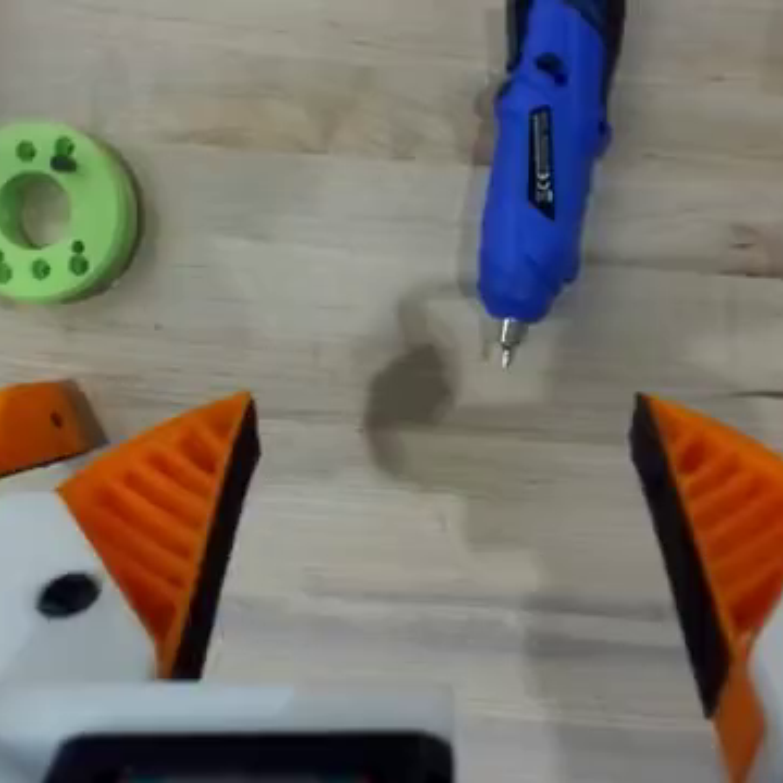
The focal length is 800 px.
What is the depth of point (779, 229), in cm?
40.4
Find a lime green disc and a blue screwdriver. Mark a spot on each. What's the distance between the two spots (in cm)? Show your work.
Lime green disc: pixel (29, 151), depth ≈ 39.1 cm
Blue screwdriver: pixel (560, 31), depth ≈ 36.2 cm
Offset in the image plane ≈ 26.1 cm
Depth offset = 39.1 - 36.2 = 2.9 cm
Total distance = √(offset in the image plane² + depth offset²) = √(26.1² + 2.9²) = 26.3 cm
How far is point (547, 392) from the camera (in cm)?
41.1
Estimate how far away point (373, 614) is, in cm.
42.0
